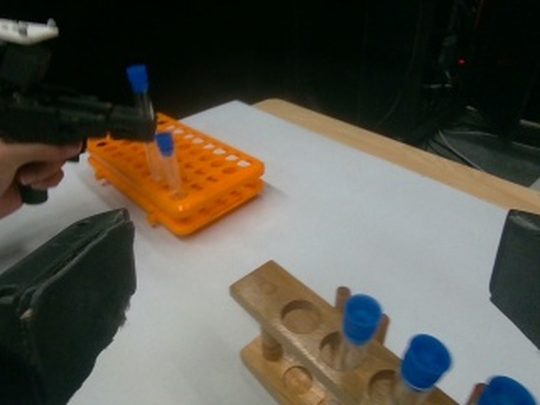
Of the blue cap seen at x=427, y=358 and the orange rack seen at x=221, y=172, the shallower in depth is the blue cap.
The estimated distance from the orange rack seen at x=221, y=172 to the blue cap seen at x=427, y=358 is 12 inches.
